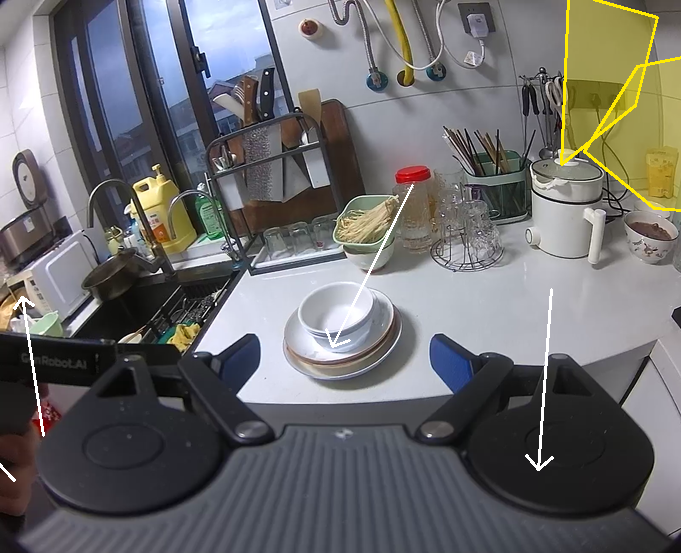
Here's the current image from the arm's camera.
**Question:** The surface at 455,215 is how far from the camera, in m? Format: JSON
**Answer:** {"estimate_m": 0.68}

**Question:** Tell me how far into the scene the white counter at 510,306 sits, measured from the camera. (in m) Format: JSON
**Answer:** {"estimate_m": 0.49}

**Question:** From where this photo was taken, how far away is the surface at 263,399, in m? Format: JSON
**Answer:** {"estimate_m": 0.45}

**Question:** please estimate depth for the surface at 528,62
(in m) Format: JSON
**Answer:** {"estimate_m": 0.62}

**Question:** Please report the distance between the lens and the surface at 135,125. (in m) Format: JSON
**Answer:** {"estimate_m": 0.95}

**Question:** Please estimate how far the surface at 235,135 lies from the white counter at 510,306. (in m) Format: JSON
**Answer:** {"estimate_m": 0.69}

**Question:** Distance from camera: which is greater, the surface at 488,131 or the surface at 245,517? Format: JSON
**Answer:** {"estimate": "surface at 488,131"}

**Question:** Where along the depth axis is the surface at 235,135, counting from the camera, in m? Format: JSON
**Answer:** {"estimate_m": 0.67}

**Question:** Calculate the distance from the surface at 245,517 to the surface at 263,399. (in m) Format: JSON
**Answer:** {"estimate_m": 0.47}

